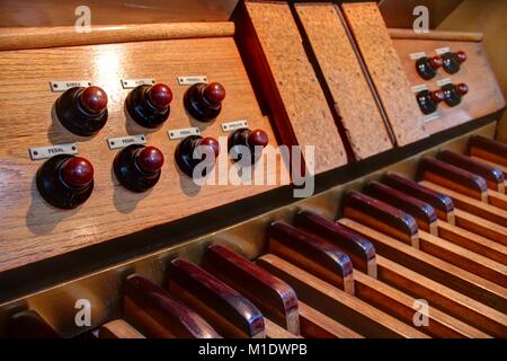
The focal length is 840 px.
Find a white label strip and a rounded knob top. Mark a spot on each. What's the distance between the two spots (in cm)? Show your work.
White label strip: pixel (52, 151), depth ≈ 85.0 cm
Rounded knob top: pixel (77, 172), depth ≈ 81.9 cm
Difference in the image plane ≈ 3.8 cm
Depth difference = 85.0 − 81.9 = 3.1 cm
Total distance = √(difference in the image plane² + depth difference²) = √(3.8² + 3.1²) = 4.9 cm
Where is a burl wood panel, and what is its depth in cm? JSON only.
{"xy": [345, 79], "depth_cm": 116.8}
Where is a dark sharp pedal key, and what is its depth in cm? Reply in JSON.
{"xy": [215, 300], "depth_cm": 88.3}
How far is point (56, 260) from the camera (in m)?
0.83
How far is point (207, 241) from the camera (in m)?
0.98
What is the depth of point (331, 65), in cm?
115.4
